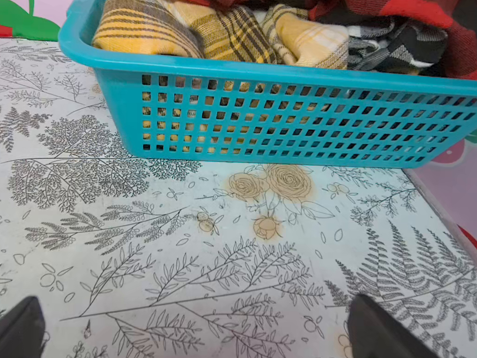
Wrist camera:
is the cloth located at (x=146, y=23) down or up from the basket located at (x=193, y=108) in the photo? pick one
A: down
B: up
B
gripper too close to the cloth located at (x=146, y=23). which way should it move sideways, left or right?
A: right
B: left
A
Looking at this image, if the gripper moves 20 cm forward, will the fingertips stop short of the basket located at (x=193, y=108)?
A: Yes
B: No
B
